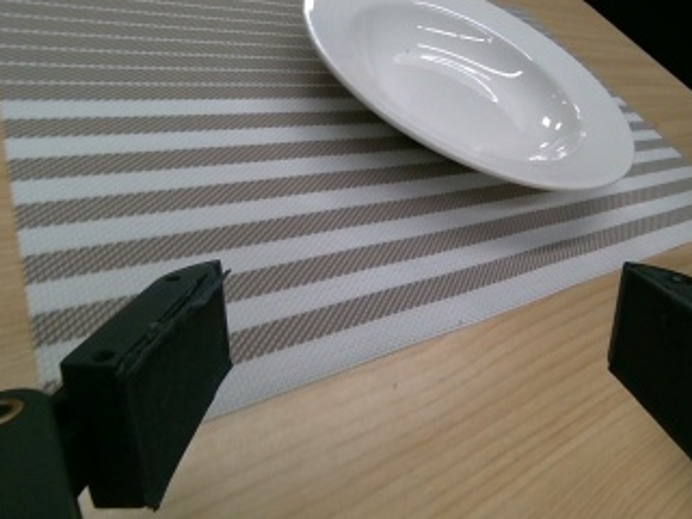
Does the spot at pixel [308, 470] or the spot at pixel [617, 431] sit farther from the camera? the spot at pixel [617, 431]
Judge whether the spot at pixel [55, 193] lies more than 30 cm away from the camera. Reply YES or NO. NO
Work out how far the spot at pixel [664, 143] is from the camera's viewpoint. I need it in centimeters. ~38.2 cm
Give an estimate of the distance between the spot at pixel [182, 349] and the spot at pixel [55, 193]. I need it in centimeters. ~13.3 cm
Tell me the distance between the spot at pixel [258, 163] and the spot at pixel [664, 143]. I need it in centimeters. ~35.8 cm
